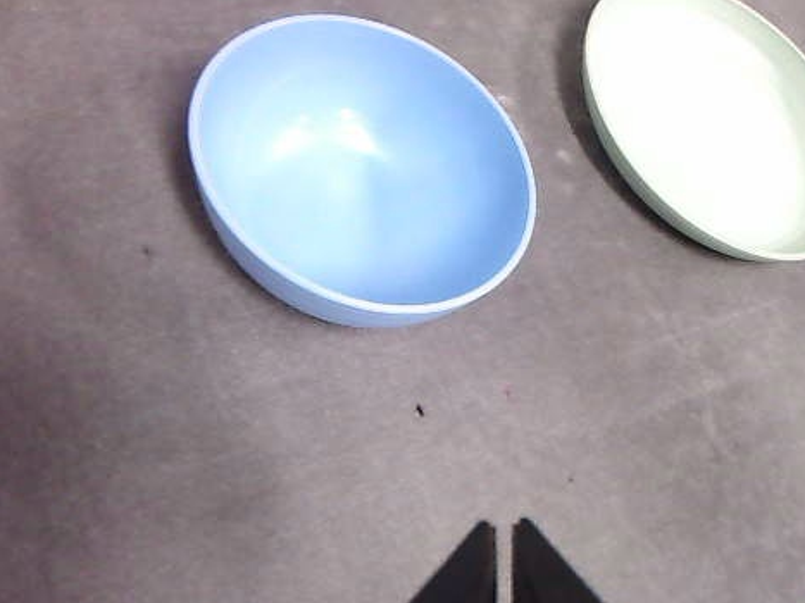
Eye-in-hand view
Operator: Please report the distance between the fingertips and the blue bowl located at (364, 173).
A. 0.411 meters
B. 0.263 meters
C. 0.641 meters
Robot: B
